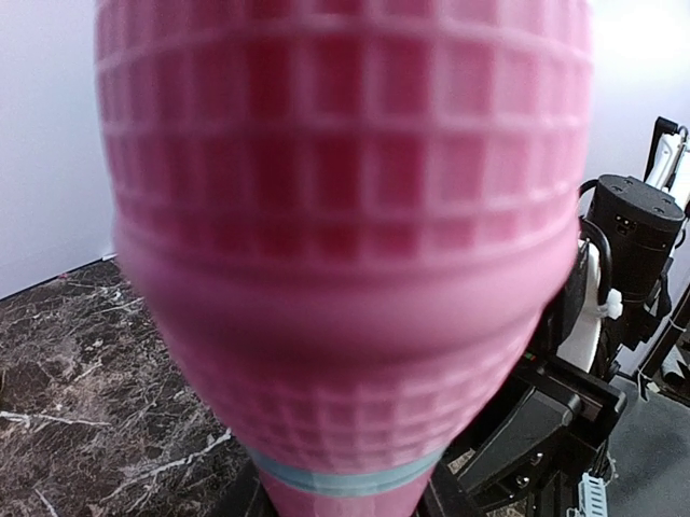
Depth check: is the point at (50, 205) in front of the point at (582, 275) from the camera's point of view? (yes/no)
No

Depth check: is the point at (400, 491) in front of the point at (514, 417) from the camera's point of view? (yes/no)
Yes

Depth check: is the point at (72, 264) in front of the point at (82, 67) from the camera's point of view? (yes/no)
No

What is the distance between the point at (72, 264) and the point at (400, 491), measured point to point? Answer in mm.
645 mm

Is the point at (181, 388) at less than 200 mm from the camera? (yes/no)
No

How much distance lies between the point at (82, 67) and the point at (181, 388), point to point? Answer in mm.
464 mm

